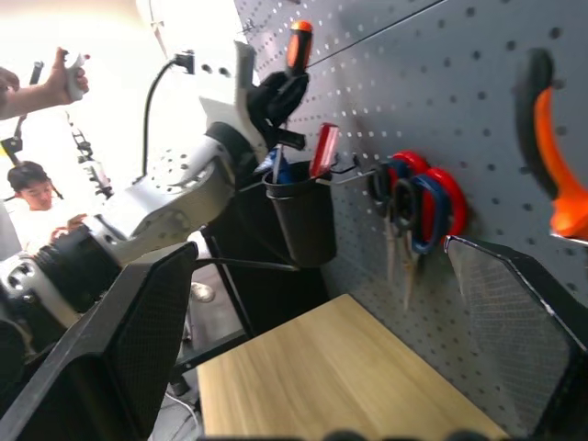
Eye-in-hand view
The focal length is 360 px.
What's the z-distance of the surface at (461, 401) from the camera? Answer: Roughly 39.1 centimetres.
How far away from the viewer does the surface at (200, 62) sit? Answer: 27.9 centimetres from the camera.
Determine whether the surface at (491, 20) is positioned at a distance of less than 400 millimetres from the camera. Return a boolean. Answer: True
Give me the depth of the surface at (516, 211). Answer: The camera is 23.1 centimetres from the surface at (516, 211).
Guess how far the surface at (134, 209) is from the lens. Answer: About 26.0 centimetres from the camera.
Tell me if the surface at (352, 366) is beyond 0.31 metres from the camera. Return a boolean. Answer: True
